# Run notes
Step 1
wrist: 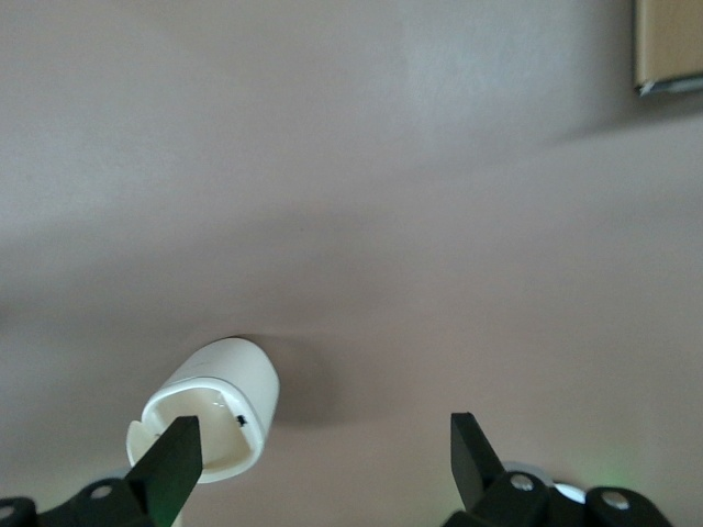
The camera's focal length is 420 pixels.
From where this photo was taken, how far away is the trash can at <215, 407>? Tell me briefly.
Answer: Estimated at 19.8 inches.
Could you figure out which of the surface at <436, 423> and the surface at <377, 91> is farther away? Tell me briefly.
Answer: The surface at <436, 423> is more distant.
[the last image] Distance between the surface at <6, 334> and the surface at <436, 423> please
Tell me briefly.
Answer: approx 25.0 inches
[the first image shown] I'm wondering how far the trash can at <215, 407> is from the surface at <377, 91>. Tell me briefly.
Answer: Roughly 16.6 inches in a straight line.
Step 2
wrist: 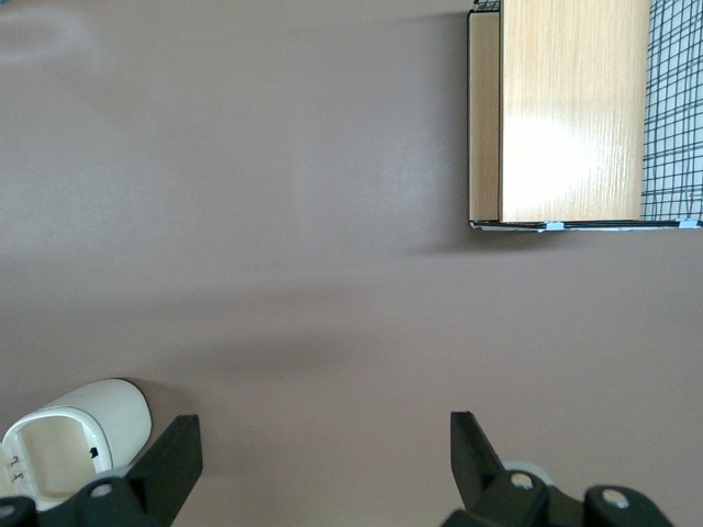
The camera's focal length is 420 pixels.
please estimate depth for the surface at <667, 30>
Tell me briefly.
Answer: The depth is 18.9 inches.
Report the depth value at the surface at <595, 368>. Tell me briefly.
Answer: About 25.5 inches from the camera.
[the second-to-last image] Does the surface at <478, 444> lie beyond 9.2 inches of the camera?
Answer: No.
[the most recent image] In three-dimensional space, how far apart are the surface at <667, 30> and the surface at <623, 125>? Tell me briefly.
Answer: My estimate is 4.6 inches.
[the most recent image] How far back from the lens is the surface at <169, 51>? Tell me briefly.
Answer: 24.0 inches, roughly.
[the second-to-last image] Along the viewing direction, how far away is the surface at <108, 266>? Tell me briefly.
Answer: It's about 22.3 inches away.
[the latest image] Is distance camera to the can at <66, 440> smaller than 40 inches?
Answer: Yes.
